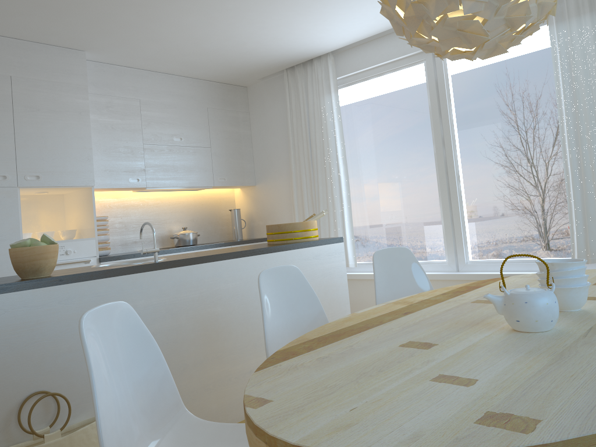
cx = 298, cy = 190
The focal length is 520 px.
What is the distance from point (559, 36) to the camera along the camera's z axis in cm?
364

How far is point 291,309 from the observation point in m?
2.28

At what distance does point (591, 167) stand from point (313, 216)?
6.29 feet

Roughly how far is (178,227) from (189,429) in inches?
160

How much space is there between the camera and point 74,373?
2.28 metres

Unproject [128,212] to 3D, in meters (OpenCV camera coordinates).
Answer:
(-1.69, 0.22, 5.15)

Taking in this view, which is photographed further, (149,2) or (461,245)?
(461,245)

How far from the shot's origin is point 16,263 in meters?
2.28

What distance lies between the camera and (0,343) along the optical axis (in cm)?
208

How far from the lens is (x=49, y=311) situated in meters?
2.23

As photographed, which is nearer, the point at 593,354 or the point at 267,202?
the point at 593,354

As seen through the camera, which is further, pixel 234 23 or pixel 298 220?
pixel 298 220

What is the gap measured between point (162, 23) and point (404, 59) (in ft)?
6.93

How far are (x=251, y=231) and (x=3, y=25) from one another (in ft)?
10.6

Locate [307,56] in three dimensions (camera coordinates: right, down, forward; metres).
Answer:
(0.09, -1.33, 5.07)

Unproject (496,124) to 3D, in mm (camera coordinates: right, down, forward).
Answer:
(1586, -528, 4111)

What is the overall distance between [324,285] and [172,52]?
253cm

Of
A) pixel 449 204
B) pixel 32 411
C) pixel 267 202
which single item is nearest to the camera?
pixel 32 411

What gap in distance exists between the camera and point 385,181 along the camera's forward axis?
483cm

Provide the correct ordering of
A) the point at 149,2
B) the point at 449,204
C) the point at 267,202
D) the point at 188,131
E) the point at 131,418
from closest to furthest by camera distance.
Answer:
1. the point at 131,418
2. the point at 149,2
3. the point at 449,204
4. the point at 188,131
5. the point at 267,202

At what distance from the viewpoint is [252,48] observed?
469 centimetres

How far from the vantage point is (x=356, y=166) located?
199 inches

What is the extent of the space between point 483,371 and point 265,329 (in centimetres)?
113
